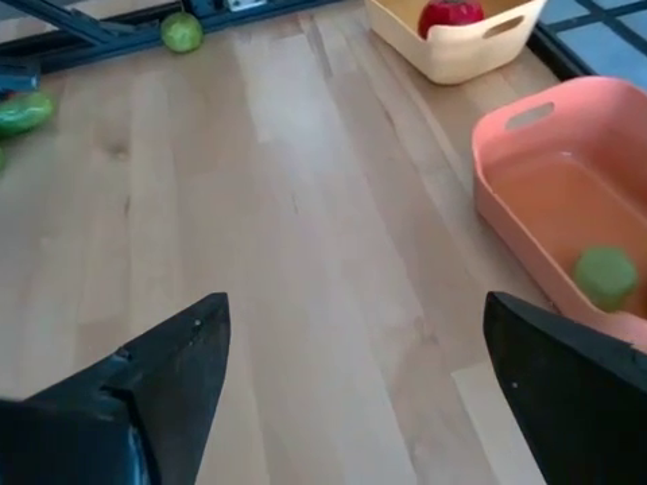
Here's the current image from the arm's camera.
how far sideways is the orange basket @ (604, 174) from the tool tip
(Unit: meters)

right 0.244

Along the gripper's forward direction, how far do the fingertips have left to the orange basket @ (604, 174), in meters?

0.282

